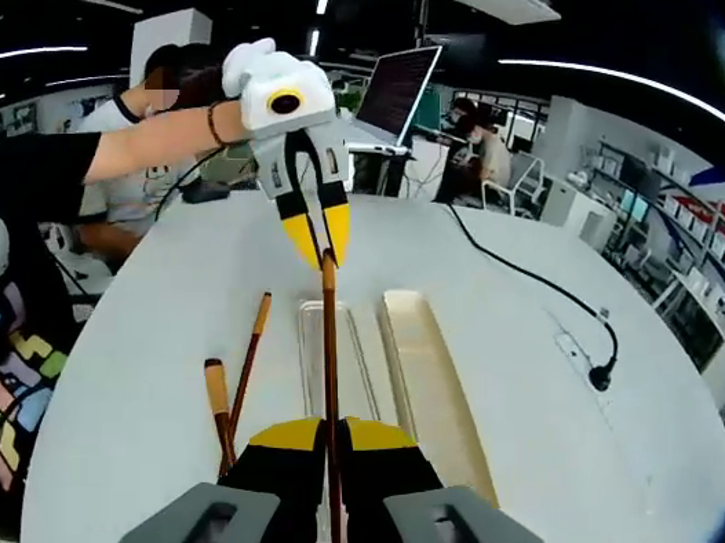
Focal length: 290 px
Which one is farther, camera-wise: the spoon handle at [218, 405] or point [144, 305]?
Point [144, 305].
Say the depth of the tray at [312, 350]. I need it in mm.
Approximately 246 mm.
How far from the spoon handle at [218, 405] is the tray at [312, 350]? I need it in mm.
Approximately 97 mm.
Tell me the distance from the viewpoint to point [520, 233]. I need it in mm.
Approximately 641 mm.
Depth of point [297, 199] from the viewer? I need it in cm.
Approximately 22.4 cm.
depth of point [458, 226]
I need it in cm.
Approximately 57.6 cm.
